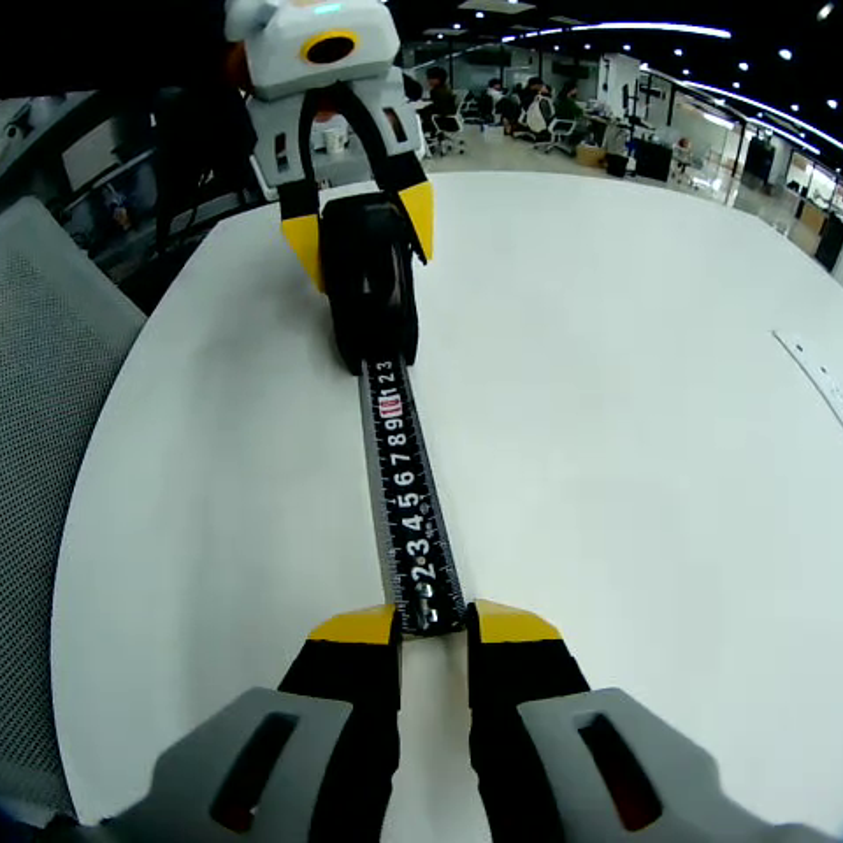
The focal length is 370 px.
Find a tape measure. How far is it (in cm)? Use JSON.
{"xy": [415, 548], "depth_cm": 12.5}
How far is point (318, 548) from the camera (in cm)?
14.6
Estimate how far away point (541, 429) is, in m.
0.177
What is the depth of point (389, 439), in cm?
16.2
